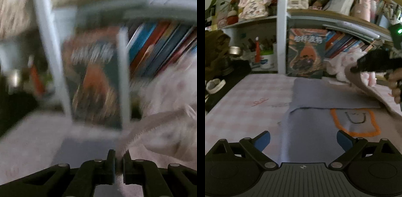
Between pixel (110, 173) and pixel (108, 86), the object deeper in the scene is pixel (108, 86).
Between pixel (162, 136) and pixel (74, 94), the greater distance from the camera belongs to pixel (74, 94).
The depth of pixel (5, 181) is 297 millimeters.
